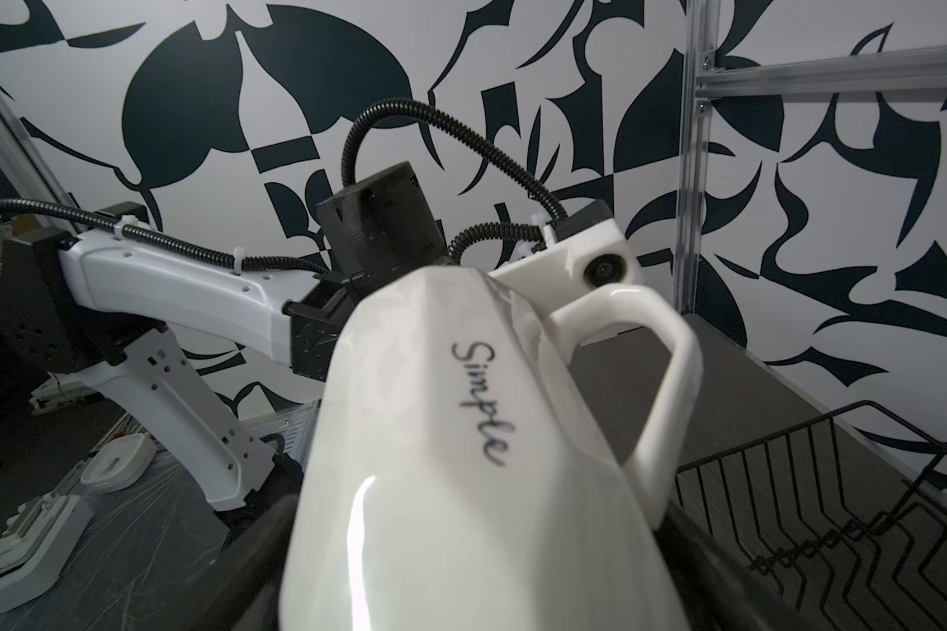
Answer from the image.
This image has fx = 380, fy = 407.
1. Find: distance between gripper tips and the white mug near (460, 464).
approximately 3.2 centimeters
